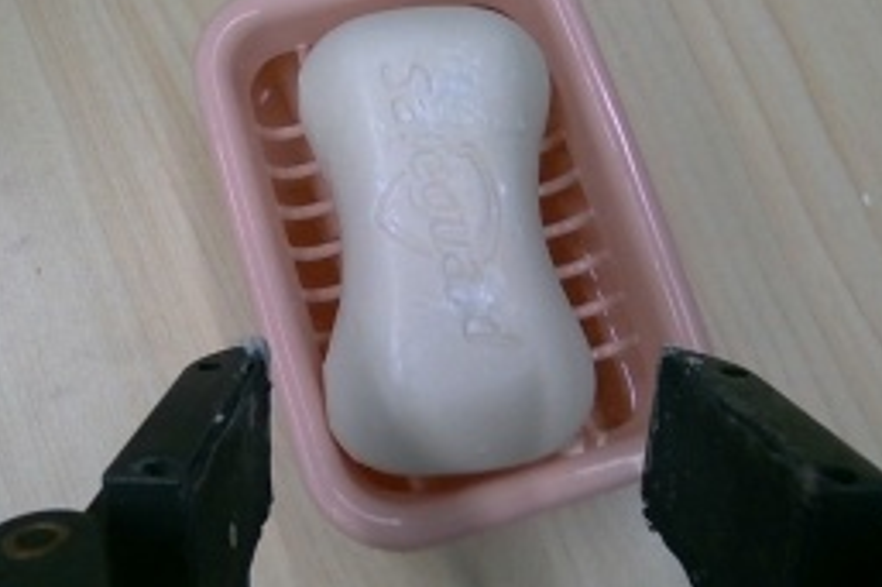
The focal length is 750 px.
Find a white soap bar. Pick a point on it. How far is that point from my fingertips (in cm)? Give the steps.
Where the fingertips would meet: at (445, 386), depth ≈ 11.2 cm
White soap bar: at (461, 369), depth ≈ 13.2 cm
Forward = object depth − fingertip depth = 13.2 − 11.2 = 2.0 cm
Right of the fingertips ≈ 0.4 cm
Down from the fingertips ≈ -0.2 cm
Distance = √(forward² + right² + down²) = √(2.0² + 0.4² + (-0.2)²) = 2.0 cm
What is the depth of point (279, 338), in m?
0.14
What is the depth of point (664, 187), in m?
0.19
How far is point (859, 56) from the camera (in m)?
0.20
